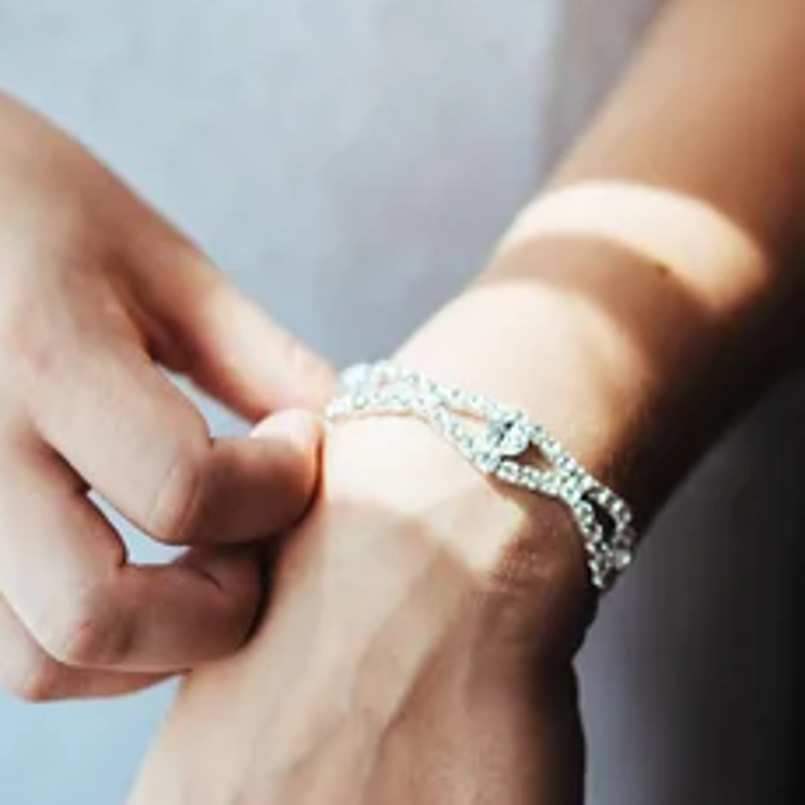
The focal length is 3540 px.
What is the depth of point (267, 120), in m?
0.72
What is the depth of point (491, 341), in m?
0.66
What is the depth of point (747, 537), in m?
0.74
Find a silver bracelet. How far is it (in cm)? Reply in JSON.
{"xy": [498, 453], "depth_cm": 63.7}
